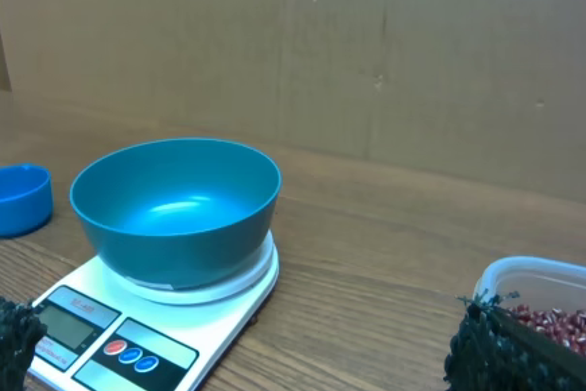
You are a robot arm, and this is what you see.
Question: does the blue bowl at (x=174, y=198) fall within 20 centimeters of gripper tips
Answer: Nope

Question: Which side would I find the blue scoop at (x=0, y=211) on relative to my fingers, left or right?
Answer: left

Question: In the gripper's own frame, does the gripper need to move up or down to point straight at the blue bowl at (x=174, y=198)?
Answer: down

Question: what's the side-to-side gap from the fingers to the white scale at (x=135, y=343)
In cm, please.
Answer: left by 8.1

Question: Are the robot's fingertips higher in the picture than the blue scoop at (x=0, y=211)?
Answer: Nope

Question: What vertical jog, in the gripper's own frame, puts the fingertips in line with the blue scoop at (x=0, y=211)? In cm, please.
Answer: down by 15.3

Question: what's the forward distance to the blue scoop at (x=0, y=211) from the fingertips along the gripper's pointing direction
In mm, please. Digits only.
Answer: 304

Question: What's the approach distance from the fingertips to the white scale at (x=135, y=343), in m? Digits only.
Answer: 0.155

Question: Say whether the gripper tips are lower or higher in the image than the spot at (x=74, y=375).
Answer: Higher

